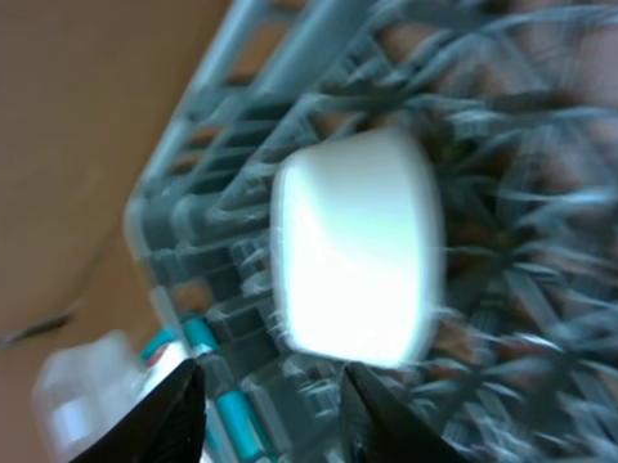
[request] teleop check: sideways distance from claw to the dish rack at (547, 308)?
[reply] Best guess: 13.9 centimetres to the right.
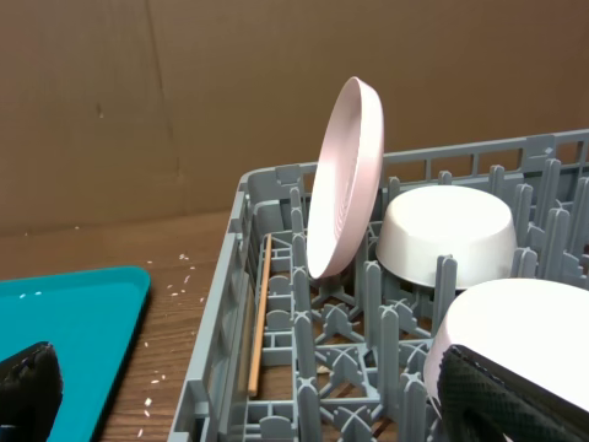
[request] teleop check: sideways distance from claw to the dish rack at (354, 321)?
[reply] Best guess: 9.4 centimetres to the right.
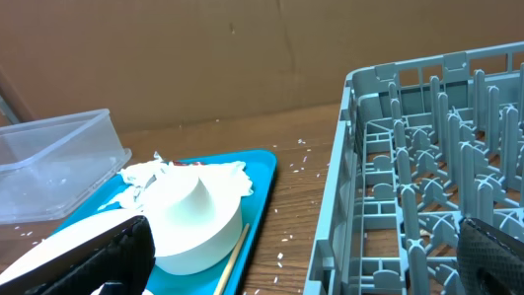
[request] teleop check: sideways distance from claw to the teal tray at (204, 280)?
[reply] Best guess: 10.0 centimetres to the left.
